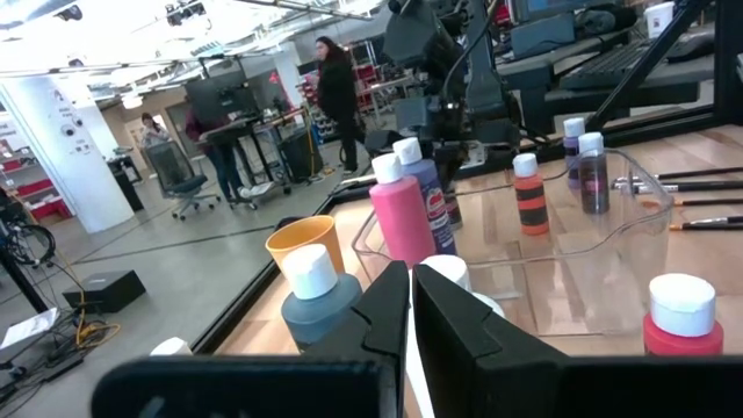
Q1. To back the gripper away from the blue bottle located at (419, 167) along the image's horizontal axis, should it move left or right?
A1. left

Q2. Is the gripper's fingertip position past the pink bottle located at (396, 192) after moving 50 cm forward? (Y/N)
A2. Y

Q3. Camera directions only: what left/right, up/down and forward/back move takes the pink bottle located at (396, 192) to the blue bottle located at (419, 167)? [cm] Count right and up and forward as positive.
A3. (+2.6, +2.7, +4.3)

